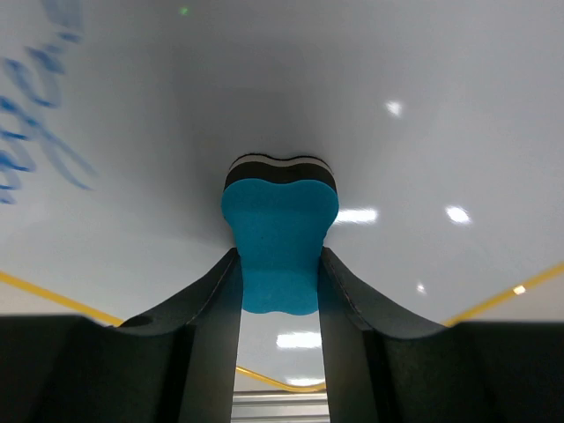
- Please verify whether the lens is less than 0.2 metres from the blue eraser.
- yes
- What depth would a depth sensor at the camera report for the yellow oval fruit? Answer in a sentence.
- There isn't a yellow oval fruit in this view.
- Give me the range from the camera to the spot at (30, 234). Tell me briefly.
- Approximately 0.147 metres.
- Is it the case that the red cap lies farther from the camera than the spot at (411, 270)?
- The camera can't see the red cap from here.
